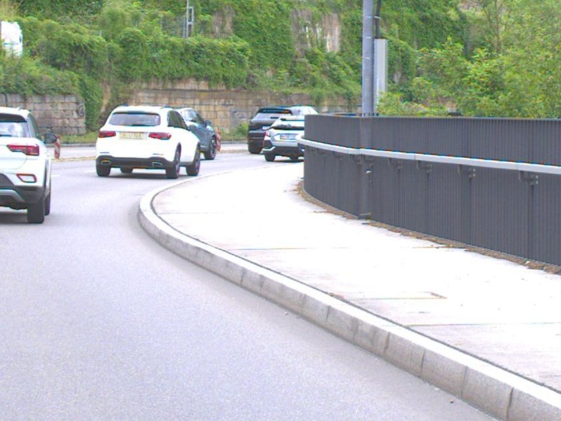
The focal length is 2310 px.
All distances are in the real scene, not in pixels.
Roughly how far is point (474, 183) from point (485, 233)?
0.77 metres

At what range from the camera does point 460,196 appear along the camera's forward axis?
961 inches

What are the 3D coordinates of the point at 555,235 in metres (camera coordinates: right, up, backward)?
(2.47, -0.22, -20.79)

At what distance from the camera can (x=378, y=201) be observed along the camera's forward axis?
29756mm

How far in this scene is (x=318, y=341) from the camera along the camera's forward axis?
50.9 ft

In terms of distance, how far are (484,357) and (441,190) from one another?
12.5m

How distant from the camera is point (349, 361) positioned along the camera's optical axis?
1441 centimetres

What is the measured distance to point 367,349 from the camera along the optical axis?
15.1 meters

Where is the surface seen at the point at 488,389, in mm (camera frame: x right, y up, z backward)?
(1101, -943, -12247)

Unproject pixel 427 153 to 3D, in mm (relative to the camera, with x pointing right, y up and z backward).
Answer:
(1618, 625, -25399)

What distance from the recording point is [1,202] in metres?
30.5

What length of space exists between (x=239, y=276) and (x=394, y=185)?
7.17 metres

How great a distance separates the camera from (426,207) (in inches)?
1032

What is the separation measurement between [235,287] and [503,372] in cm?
778

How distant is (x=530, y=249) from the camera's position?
2161 centimetres

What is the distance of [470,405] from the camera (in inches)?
482

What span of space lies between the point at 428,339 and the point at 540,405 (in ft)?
9.55

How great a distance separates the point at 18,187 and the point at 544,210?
35.3 ft
